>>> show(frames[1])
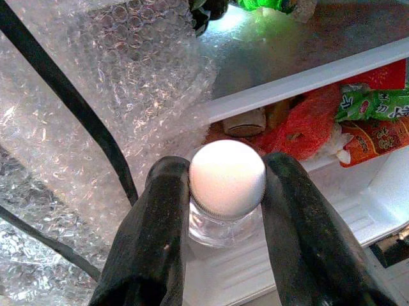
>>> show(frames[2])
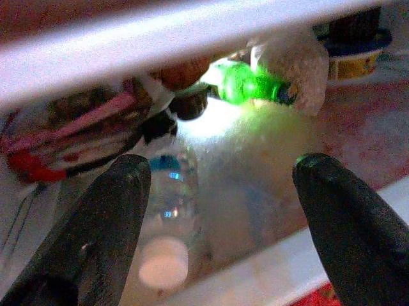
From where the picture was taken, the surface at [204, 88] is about 16 in away.
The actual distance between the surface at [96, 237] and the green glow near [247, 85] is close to 15 in.
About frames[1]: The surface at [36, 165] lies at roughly 6 in from the camera.
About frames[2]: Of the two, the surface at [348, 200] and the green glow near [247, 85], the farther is the green glow near [247, 85].
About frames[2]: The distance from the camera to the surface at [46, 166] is 12 in.
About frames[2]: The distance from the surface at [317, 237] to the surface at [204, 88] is 13 in.
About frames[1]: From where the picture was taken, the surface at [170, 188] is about 3 in away.
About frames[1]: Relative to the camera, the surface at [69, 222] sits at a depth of 7 in.
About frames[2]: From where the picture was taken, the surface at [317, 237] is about 3 in away.
